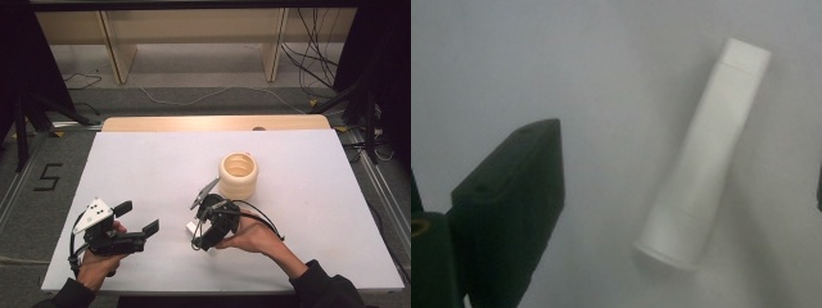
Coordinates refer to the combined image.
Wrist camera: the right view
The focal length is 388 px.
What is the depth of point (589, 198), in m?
0.17
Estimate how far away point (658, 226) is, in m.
0.14
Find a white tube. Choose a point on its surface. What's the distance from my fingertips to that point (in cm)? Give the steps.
Where the fingertips would meet: at (686, 137), depth ≈ 11.2 cm
White tube: at (707, 161), depth ≈ 14.5 cm
Forward = object depth − fingertip depth = 14.5 − 11.2 = 3.3 cm
Right of the fingertips ≈ 1.0 cm
Down from the fingertips ≈ 1.1 cm
Distance = √(forward² + right² + down²) = √(3.3² + 1.0² + 1.1²) = 3.6 cm
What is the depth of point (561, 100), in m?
0.18
